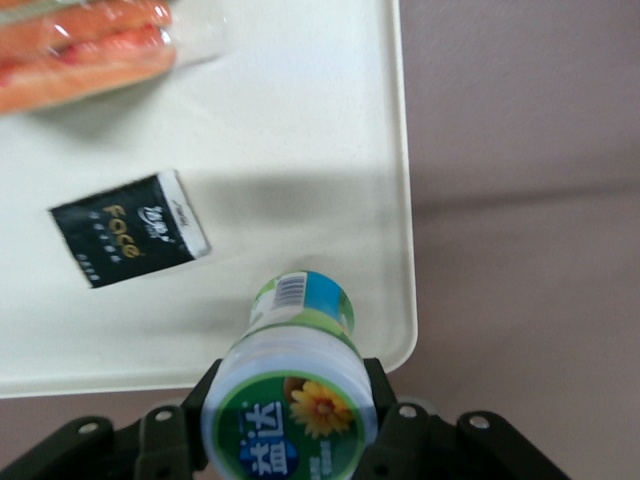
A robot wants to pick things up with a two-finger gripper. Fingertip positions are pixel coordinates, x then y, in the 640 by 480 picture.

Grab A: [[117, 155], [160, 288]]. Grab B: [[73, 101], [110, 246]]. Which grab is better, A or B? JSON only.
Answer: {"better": "A", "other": "finger_hits_object"}

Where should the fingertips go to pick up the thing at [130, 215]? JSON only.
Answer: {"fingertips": [[113, 166], [165, 278]]}

